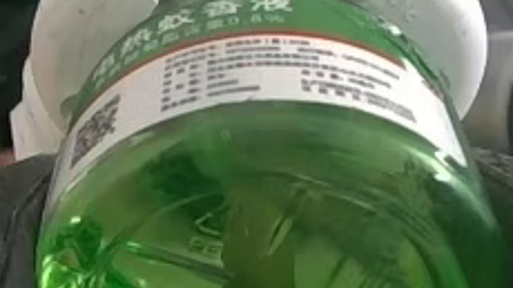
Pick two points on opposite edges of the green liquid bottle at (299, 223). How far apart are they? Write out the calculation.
Physical size ≈ 3.8 cm
Edges: (45, 223), (494, 223)
Apparent size = 494 − 45 = 449 px
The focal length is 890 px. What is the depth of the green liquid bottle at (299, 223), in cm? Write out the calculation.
Depth = focal length × physical size ÷ apparent size = 890 × 3.8 ÷ 449 = 7.5 cm
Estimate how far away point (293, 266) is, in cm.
7.8
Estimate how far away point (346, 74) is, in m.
0.076
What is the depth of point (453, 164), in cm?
7.4
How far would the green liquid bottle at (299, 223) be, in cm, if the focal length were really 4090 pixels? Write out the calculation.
Depth = focal length × physical size ÷ apparent size = 4090 × 3.8 ÷ 449 = 34.6 cm
